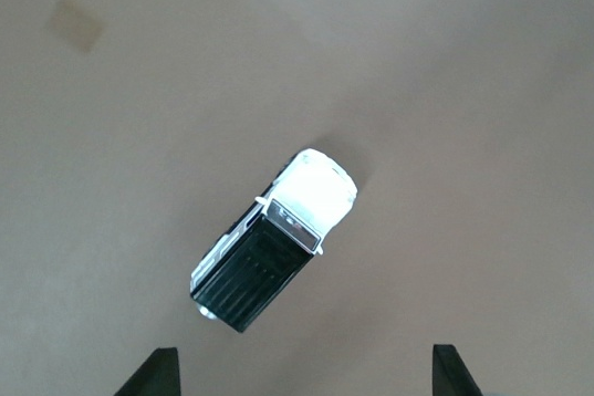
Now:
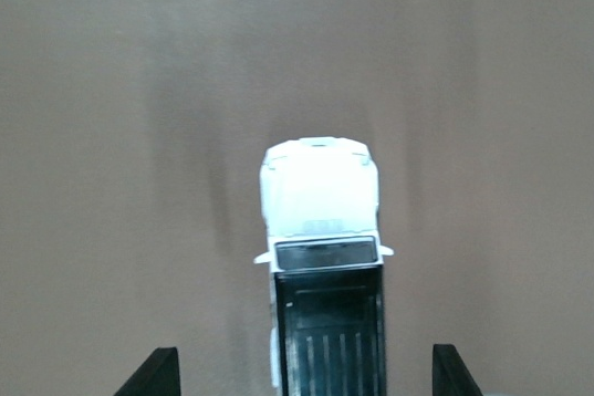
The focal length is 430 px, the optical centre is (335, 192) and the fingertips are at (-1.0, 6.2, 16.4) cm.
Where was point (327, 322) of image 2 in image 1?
[264, 258]
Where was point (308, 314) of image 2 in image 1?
[259, 246]
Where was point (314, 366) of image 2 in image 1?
[239, 273]
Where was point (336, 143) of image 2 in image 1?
[344, 177]
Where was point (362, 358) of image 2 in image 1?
[263, 288]
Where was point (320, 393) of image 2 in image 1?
[229, 286]
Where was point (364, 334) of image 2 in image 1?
[275, 279]
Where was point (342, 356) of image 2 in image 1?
[255, 279]
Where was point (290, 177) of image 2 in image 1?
[308, 173]
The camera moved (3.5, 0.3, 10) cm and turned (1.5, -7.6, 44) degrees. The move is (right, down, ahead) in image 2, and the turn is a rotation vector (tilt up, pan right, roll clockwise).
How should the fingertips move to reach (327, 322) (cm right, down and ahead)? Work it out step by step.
Same point in image 1: (264, 258)
Lens distortion: small
Without the rotation = (264, 258) rotated by (-1.5, 7.6, -44) degrees = (386, 278)
Shift in x = 386 - 327 = 59 px
Pixels from centre = 386 - 335 = 51 px
Depth = (focal length × move right - pixels from centre × move ahead) / shift = (430 × 3.5 - 51 × 10) / 59 = (1505 - 510) / 59 = 995 / 59 = 16.9 cm
Right of the camera = (x - centre x) × depth / focal length = (327 - 335) × 16.9 / 430 = -0.3 cm
Down from the camera = (y - centre y) × depth / focal length = (322 - 192) × 16.9 / 430 = 5.1 cm
From the fingertips = (right, down, depth) - fingertips = (-0.3, 5.1, 16.9) - (-1.0, 6.2, 16.4) = (0.7, -1.1, 0.5) cm
Between the fingers? maybe
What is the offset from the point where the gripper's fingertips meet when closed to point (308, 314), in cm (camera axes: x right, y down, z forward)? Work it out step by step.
Same point in image 1: (259, 246)
Lens distortion: small
Without the rotation = (259, 246) rotated by (-1.5, 7.6, -44) degrees = (374, 273)
Shift in x = 374 - 308 = 66 px
Pixels from centre = 374 - 335 = 39 px
Depth = (focal length × move right - pixels from centre × move ahead) / shift = (430 × 3.5 - 39 × 10) / 66 = (1505 - 390) / 66 = 1115 / 66 = 16.9 cm
Right of the camera = (x - centre x) × depth / focal length = (308 - 335) × 16.9 / 430 = -1.1 cm
Down from the camera = (y - centre y) × depth / focal length = (314 - 192) × 16.9 / 430 = 4.8 cm
From the fingertips = (right, down, depth) - fingertips = (-1.1, 4.8, 16.9) - (-1.0, 6.2, 16.4) = (-0.1, -1.4, 0.5) cm
Between the fingers? maybe
